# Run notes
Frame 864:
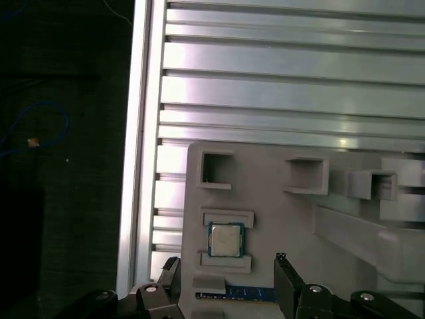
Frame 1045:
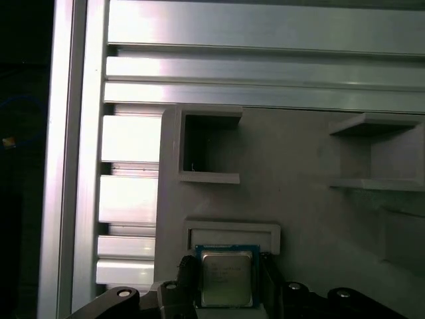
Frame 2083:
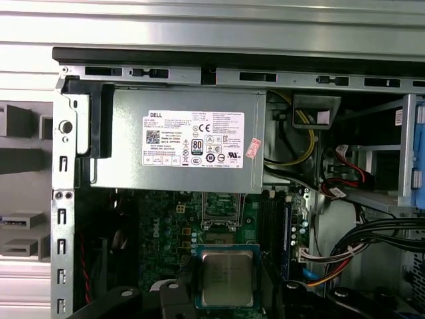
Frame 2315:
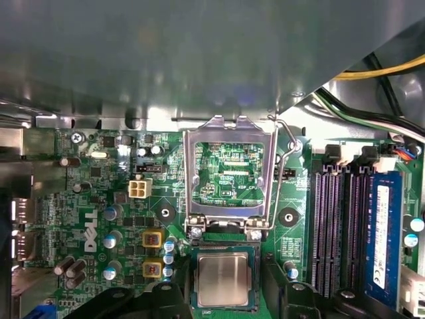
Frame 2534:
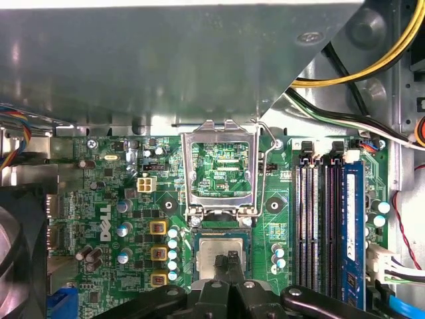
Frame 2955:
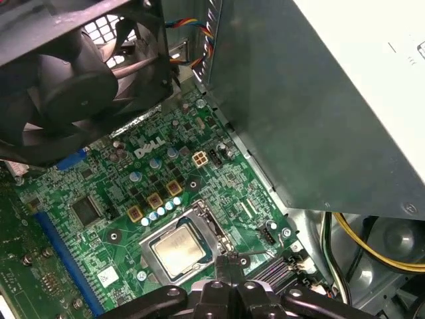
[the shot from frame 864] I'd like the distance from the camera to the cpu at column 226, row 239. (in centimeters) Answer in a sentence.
The distance from the camera to the cpu at column 226, row 239 is 27.3 cm.
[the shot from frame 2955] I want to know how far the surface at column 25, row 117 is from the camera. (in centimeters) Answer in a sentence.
The distance between the lens and the surface at column 25, row 117 is 12.0 cm.
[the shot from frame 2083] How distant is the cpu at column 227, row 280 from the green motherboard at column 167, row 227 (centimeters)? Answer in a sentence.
A straight line from the green motherboard at column 167, row 227 to the cpu at column 227, row 280 would be 21.1 cm long.
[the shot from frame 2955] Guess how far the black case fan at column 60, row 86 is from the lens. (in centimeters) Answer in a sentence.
The scene depth at the black case fan at column 60, row 86 is 10.8 cm.
